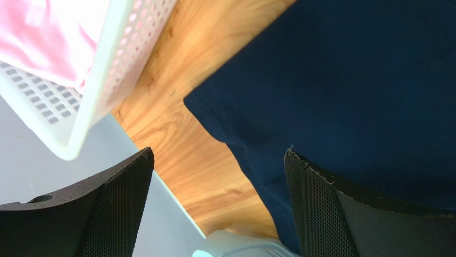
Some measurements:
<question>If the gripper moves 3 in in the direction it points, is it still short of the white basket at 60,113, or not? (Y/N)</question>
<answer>Y.</answer>
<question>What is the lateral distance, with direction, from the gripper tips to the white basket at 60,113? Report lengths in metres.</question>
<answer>0.174 m left.</answer>
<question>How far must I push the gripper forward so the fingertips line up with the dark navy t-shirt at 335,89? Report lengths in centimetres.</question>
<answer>Roughly 5.8 cm.</answer>
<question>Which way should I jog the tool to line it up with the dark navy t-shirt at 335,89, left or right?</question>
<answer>Right.</answer>
